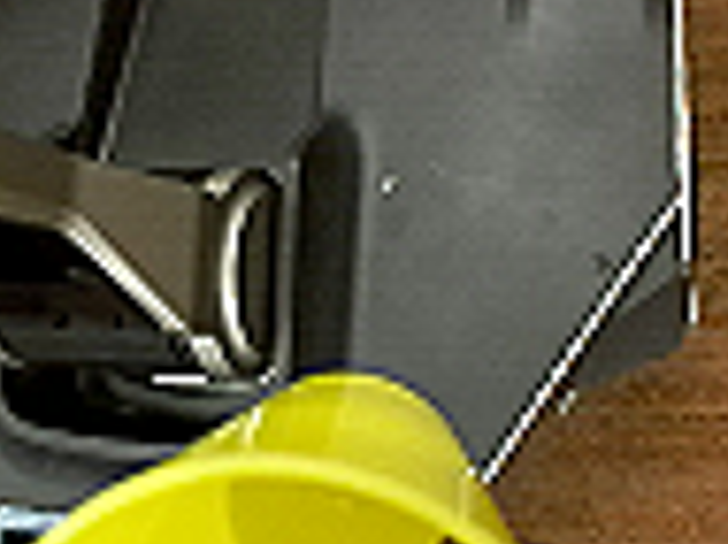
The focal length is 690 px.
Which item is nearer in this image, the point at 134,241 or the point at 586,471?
the point at 134,241

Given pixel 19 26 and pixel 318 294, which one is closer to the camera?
pixel 318 294

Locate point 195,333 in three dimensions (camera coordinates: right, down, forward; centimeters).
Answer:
(-8.6, 3.1, 36.0)

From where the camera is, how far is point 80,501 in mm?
467

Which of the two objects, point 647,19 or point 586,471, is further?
point 586,471

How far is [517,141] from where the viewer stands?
0.422m

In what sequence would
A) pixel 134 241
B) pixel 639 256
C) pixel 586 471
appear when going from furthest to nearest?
pixel 586 471 > pixel 639 256 > pixel 134 241

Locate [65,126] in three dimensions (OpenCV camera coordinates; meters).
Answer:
(-0.224, -0.110, 0.529)

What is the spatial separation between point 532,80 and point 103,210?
0.872 feet

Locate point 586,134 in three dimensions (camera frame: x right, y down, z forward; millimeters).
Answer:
(134, -83, 412)

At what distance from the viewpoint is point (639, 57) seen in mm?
411

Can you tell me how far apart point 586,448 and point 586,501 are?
2.06 inches

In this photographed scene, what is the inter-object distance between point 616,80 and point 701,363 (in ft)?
1.138

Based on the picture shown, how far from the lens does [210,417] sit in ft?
1.539

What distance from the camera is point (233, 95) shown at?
1.725 feet

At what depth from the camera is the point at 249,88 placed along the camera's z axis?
20.59 inches

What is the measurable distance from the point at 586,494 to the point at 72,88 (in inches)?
23.16

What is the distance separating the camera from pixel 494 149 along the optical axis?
1.392ft

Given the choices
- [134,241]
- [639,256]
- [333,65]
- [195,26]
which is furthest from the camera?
[195,26]

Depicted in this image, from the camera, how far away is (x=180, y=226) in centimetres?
35.0

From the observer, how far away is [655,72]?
407mm

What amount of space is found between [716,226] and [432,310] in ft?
1.287

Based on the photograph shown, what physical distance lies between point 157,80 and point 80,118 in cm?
6.7
